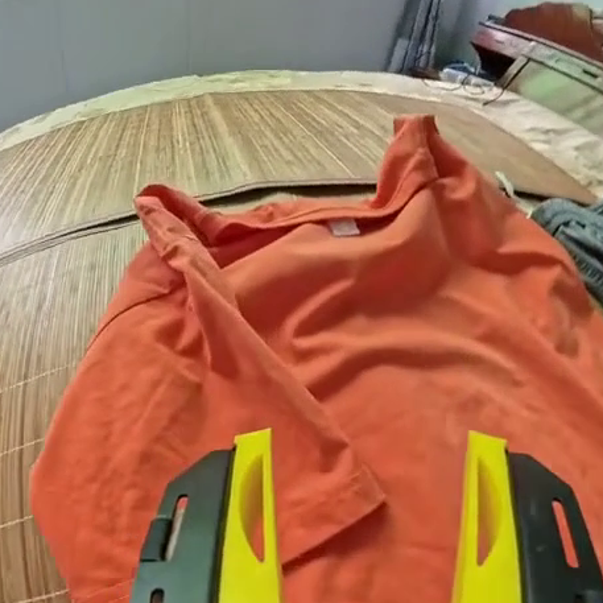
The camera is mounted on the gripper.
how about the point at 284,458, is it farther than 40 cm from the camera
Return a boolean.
false
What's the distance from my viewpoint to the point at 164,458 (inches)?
8.6 in
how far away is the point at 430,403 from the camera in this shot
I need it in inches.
10.3 in
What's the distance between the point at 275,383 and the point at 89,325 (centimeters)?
19.4 cm
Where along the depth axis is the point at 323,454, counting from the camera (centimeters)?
22.0 cm
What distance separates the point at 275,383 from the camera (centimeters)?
24.3 cm
